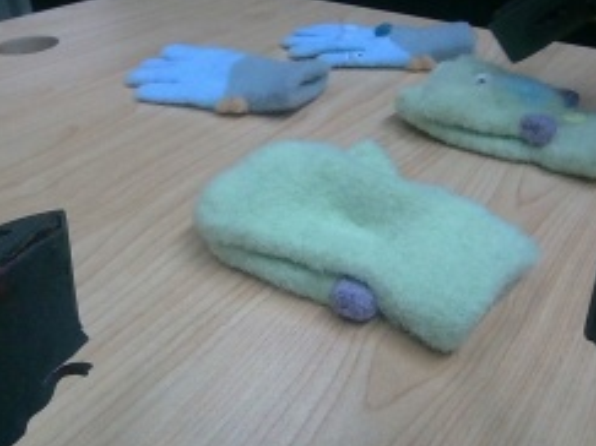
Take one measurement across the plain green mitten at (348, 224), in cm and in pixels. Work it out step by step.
Actual size ≈ 10.7 cm
Opposite edges: (227, 170), (501, 294)
Size in pixels = √((501 - 227)² + (294 - 170)²) = 301 px
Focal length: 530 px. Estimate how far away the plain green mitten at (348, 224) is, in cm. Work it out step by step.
Depth = focal length × actual size / size in pixels = 530 × 10.7 / 301 = 18.8 cm
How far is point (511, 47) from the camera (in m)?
0.256
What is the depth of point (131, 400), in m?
0.152
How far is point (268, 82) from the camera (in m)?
0.307
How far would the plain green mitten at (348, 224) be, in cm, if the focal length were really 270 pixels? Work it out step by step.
Depth = focal length × actual size / size in pixels = 270 × 10.7 / 301 = 9.6 cm
